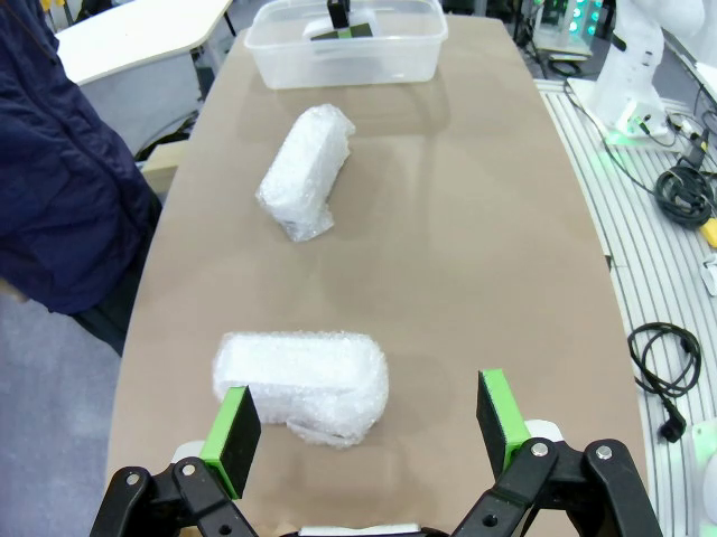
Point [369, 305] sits 44.7 cm from the camera.
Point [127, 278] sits 59.8 cm from the camera.
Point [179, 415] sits 39.3 cm from the camera.
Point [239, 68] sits 70.3 cm from the camera.
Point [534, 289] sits 44.5 cm from the camera.
